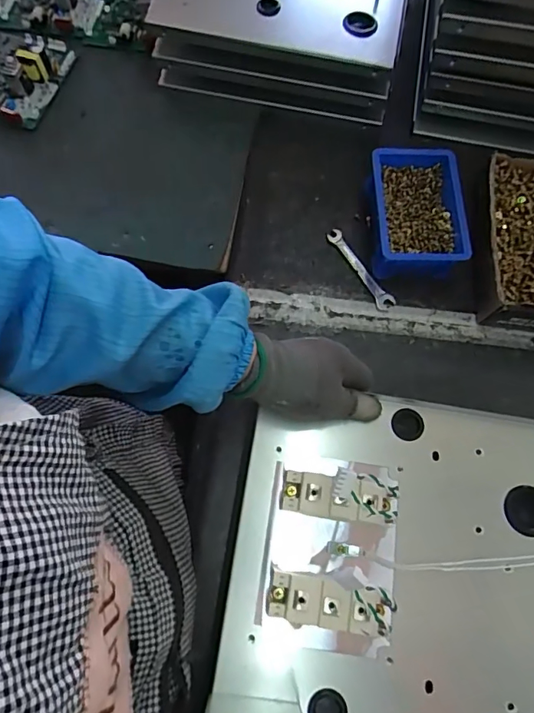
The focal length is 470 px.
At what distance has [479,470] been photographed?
0.438 metres

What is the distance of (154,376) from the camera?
0.358 metres

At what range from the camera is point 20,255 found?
0.851 ft

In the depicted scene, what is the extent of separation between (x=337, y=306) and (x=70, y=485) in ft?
1.323

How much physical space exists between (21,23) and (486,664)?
0.948 meters

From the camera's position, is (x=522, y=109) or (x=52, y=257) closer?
(x=52, y=257)

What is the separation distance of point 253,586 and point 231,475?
11.3 centimetres

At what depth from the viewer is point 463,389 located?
533 millimetres

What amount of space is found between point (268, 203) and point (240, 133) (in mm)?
112

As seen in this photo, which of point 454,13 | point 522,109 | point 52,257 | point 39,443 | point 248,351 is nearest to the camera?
point 39,443

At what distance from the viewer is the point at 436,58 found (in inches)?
22.28

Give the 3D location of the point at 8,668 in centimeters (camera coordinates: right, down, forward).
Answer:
(-8.6, 10.4, 15.8)

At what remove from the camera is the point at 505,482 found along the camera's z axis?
43.6 centimetres

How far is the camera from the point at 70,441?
0.210 metres

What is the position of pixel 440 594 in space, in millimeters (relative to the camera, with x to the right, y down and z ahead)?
(148, 203, 405)

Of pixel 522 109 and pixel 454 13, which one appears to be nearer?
pixel 454 13

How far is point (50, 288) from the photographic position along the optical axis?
0.292 metres

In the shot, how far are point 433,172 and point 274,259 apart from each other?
224 mm

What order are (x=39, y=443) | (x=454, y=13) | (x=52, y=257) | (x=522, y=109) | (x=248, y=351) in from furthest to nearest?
(x=522, y=109)
(x=454, y=13)
(x=248, y=351)
(x=52, y=257)
(x=39, y=443)

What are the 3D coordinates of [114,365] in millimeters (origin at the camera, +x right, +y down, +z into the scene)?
(-103, 6, 320)

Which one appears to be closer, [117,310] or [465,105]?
[117,310]

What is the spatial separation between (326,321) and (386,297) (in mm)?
79

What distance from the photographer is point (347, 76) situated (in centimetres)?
59.7
